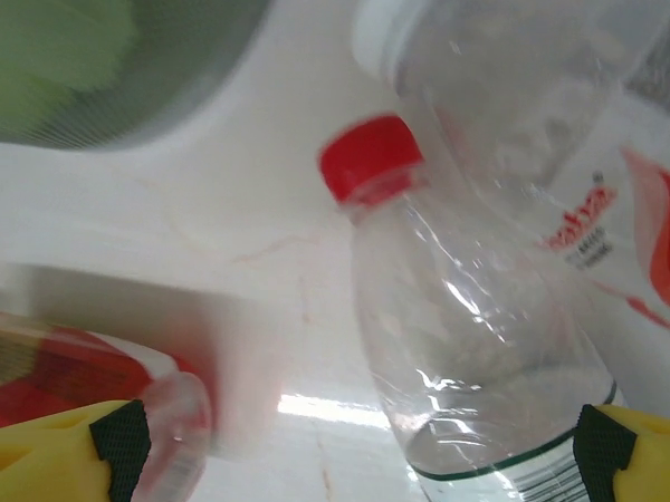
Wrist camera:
Tearing strips off a print of this image starting at its top, which of the red cap at column 377, row 145 or the white cap at column 385, row 22 is torn away first?
The white cap

If the bottle at column 572, row 106 and the red cap at column 377, row 145 got mixed up and traded places, where would the bottle at column 572, row 106 sit relative to the red cap at column 377, row 145 afterward, right or left?
Left

With respect to the bottle at column 572, row 106, does a leftward slide of the gripper in the camera image move it toward it or away from it?
Away from it

If fog creeps into the image from the bottom edge, which of the white cap at column 385, row 22 or the bottle at column 572, row 106 is swallowed first?
The bottle

